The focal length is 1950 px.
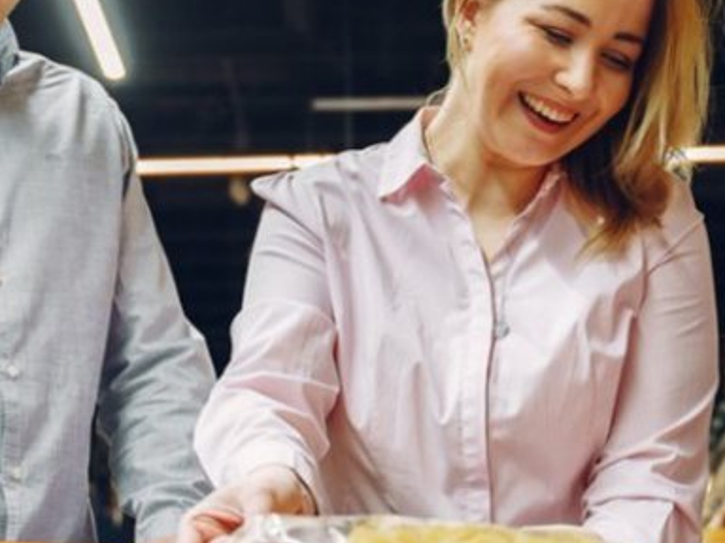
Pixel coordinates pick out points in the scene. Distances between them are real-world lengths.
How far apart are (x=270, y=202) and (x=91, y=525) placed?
377mm

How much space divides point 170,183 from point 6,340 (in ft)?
38.8

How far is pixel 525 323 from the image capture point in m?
1.90

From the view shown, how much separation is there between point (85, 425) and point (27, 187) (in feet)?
0.81

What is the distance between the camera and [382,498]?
74.4 inches

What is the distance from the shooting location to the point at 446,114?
2.07 meters

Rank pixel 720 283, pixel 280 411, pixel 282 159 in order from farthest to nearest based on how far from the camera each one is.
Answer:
pixel 720 283, pixel 282 159, pixel 280 411

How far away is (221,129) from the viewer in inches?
494

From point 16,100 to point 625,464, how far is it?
72cm

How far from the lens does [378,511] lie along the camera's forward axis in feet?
6.21

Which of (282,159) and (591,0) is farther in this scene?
(282,159)

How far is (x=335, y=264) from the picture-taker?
6.40 feet

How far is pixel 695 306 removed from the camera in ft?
6.32

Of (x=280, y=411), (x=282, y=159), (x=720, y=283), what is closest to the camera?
(x=280, y=411)

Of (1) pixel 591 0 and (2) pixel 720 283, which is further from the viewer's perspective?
(2) pixel 720 283

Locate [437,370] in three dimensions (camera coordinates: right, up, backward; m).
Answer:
(0.07, -0.10, -1.89)

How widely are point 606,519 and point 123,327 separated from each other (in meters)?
0.55

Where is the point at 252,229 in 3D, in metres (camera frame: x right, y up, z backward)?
(-0.78, 0.30, -13.87)

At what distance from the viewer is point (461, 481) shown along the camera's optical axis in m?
1.85

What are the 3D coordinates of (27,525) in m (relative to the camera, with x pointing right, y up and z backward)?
(-0.31, -0.24, -1.83)

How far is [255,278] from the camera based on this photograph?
6.40 feet

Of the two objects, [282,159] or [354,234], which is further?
[282,159]

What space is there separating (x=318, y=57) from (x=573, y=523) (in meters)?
9.61
